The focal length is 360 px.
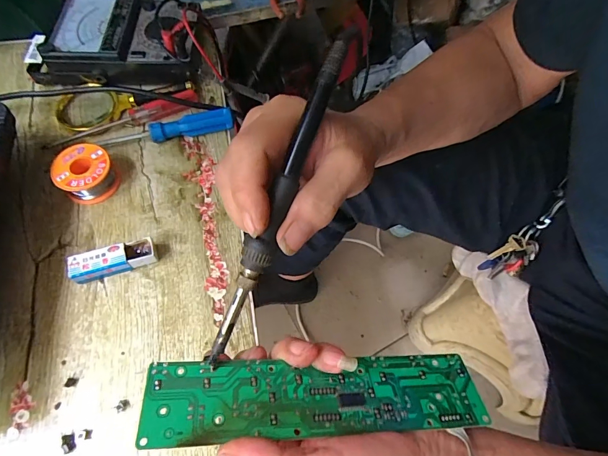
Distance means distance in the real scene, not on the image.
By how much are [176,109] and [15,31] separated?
0.325 metres

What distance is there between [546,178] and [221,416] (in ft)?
1.387

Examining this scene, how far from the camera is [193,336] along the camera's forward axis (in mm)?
305

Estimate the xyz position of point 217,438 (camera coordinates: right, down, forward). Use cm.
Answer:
(-4.7, 11.4, 19.1)

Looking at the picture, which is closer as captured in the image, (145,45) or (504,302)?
(145,45)

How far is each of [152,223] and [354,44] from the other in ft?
2.522

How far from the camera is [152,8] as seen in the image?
43.4 centimetres

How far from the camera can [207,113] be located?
15.27 inches

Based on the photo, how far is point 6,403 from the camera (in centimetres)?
26.9

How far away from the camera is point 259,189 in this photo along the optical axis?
0.634 ft

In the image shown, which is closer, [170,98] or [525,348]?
[170,98]

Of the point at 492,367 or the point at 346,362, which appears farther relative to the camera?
the point at 492,367

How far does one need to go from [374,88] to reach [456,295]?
0.580 m

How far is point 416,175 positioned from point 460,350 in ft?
1.530

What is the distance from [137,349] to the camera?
0.966 feet

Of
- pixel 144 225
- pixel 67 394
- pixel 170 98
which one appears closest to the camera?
pixel 67 394

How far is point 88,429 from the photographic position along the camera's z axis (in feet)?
0.877

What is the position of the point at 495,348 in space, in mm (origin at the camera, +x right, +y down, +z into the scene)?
(324, 205, 623)

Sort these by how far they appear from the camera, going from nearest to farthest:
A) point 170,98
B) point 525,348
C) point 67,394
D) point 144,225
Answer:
point 67,394 → point 144,225 → point 170,98 → point 525,348

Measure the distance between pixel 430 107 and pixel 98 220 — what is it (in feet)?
1.071

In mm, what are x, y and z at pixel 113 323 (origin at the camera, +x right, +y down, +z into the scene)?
(-167, 83, 302)

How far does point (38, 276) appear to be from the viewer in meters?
0.317

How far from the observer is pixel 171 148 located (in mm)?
387
